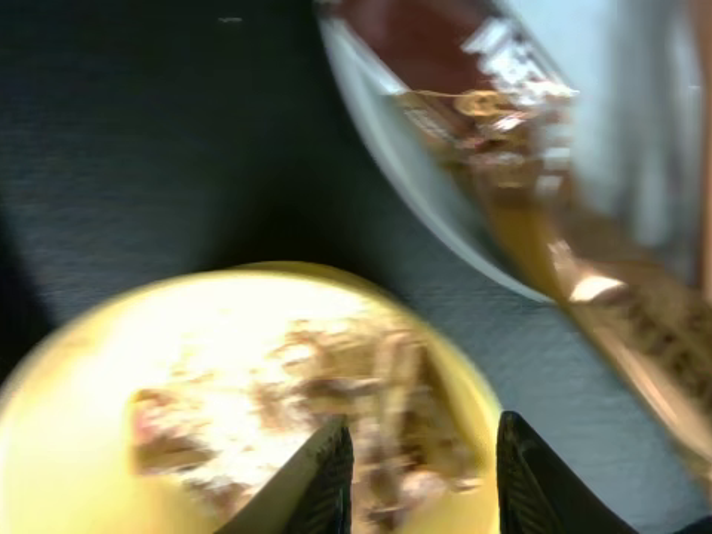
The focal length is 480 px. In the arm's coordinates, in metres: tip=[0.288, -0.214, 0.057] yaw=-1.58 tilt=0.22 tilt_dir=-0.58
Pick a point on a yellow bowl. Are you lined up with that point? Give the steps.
Yellow bowl: at (60, 484)
Where the gripper would land: (407, 351)
Offset right in the picture ~ -0.088 m
Offset up in the picture ~ -0.027 m
Picture right, in the arm's axes = (cos(yaw), sin(yaw)) = (cos(-1.58), sin(-1.58)) = (-0.009, -1.000)
Picture up, in the arm's axes = (-sin(yaw), cos(yaw)) = (1.000, -0.009)
Move = offset right * picture right + offset up * picture up = -0.088 * (-0.009, -1.000) + (-0.027) * (1.000, -0.009) = (-0.026, 0.088) m
Target = tip + move = (0.288, -0.214) + (-0.026, 0.088) = (0.262, -0.126) m
Length of the move = sqrt((-0.026)**2 + 0.088**2) = 0.092 m
Lined up (within 0.02 m)? 0.092 >= 0.02, so no
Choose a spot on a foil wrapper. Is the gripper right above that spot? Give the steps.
Foil wrapper: at (459, 66)
Where the gripper would land: (407, 351)
Offset right in the picture ~ 0.011 m
Offset up in the picture ~ 0.073 m
Picture right, in the arm's axes = (cos(yaw), sin(yaw)) = (cos(-1.58), sin(-1.58)) = (-0.009, -1.000)
Picture up, in the arm's axes = (-sin(yaw), cos(yaw)) = (1.000, -0.009)
Move = offset right * picture right + offset up * picture up = 0.011 * (-0.009, -1.000) + 0.073 * (1.000, -0.009) = (0.073, -0.012) m
Target = tip + move = (0.288, -0.214) + (0.073, -0.012) = (0.361, -0.226) m
Length of the move = sqrt(0.073**2 + (-0.012)**2) = 0.074 m
Lined up (within 0.02 m)? 0.074 >= 0.02, so no
